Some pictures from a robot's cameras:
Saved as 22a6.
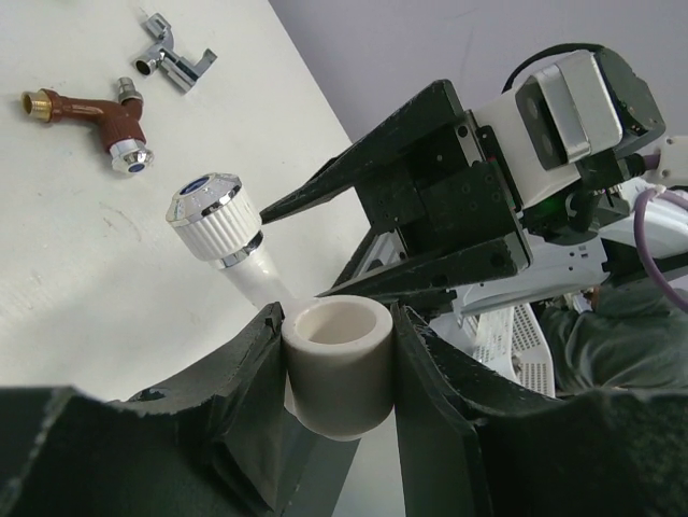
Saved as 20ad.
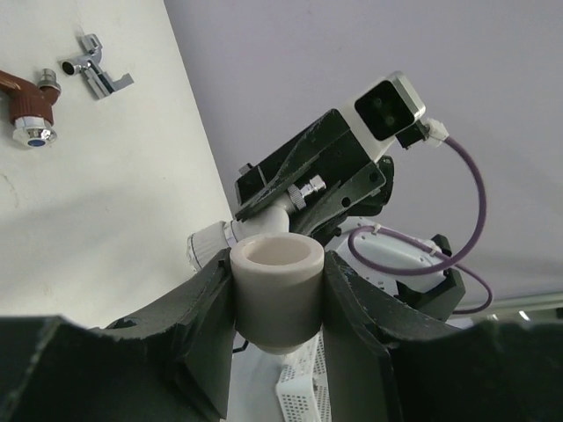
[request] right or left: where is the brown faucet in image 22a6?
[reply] left
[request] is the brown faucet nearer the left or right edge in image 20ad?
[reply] left
